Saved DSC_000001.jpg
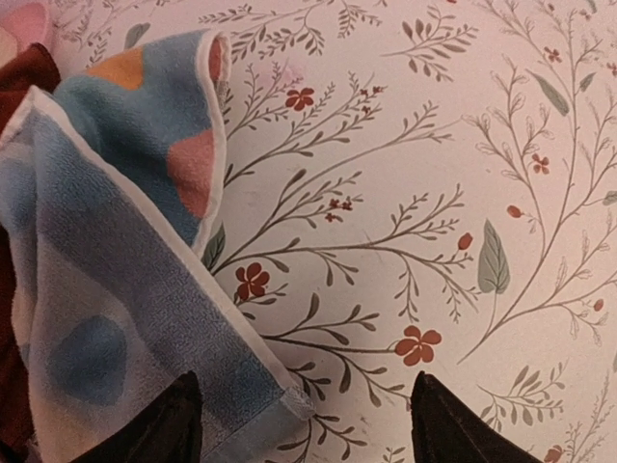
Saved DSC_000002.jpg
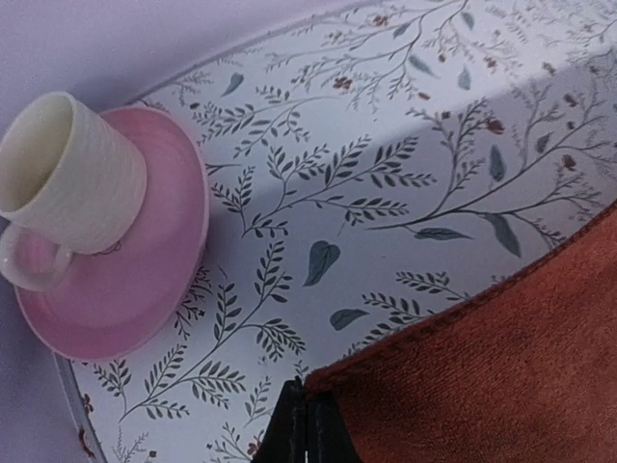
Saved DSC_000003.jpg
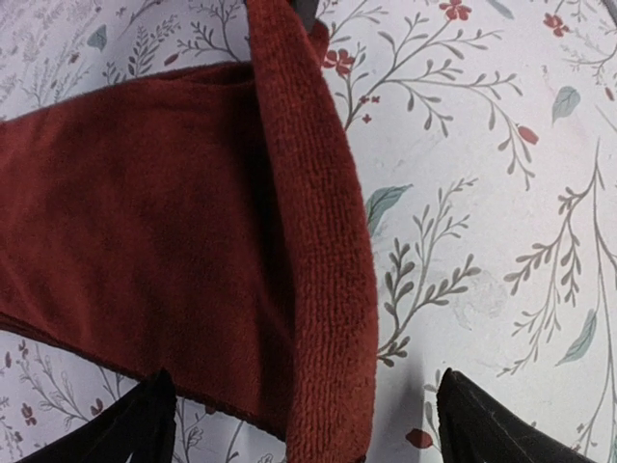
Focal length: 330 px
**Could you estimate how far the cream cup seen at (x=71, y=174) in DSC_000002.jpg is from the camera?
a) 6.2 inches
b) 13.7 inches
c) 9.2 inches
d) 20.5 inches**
a

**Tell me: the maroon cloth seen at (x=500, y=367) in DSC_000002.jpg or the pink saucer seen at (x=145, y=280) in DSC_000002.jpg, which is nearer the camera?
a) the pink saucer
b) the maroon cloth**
b

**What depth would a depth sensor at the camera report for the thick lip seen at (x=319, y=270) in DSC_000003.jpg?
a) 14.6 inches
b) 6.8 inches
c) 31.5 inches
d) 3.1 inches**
d

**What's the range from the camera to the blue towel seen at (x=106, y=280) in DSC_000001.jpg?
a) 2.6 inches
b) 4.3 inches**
b

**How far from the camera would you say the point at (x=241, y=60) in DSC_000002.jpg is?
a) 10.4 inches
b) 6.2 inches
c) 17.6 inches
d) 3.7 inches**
a

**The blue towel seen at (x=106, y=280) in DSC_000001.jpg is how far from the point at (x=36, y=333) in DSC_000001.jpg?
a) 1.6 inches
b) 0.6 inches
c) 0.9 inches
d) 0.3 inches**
a

